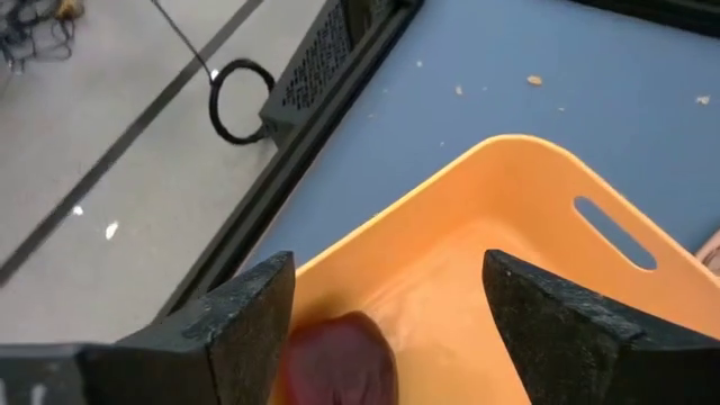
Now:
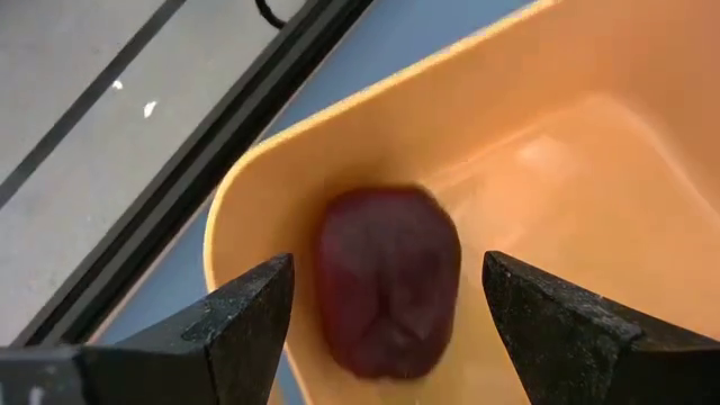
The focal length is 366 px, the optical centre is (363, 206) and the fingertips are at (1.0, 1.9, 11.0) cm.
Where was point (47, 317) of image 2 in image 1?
out of view
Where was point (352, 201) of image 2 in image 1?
[308, 338]
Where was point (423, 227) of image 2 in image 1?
[364, 346]
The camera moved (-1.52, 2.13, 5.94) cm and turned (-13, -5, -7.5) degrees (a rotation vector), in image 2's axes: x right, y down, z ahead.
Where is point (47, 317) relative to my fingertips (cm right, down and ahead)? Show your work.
In image 1: out of view, so can't triangulate
Estimated depth ≈ 17.8 cm
Right of the camera ≈ -15.6 cm
Down from the camera ≈ 5.5 cm
Offset = (right, down, depth) − fingertips = (-15.6, 5.5, 17.8) − (1.0, 1.9, 11.0) = (-16.6, 3.6, 6.8) cm
Between the fingers? no
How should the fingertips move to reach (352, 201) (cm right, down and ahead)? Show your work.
In image 1: (308, 338)
Lens distortion: small
With the camera's turn undone = (308, 338) rotated by (13, 5, 7.5) degrees = (332, 244)
Disparity in y = 244 − 201 = 43 px
Pixels from centre = 244 − 206 = 38 px
Depth = (focal length × move down − pixels from centre × move ahead) / disparity = (366 × 2.13 − 38 × 5.94) / 43 = (779.58 − 225.72) / 43 = 553.86 / 43 = 12.9 cm
Right of the camera = (x − centre x) × depth / focal length = (352 − 363) × 12.9 / 366 = -0.4 cm
Down from the camera = (y − centre y) × depth / focal length = (201 − 206) × 12.9 / 366 = -0.2 cm
Offset = (right, down, depth) − fingertips = (-0.4, -0.2, 12.9) − (1.0, 1.9, 11.0) = (-1.4, -2.1, 1.9) cm
Between the fingers? no
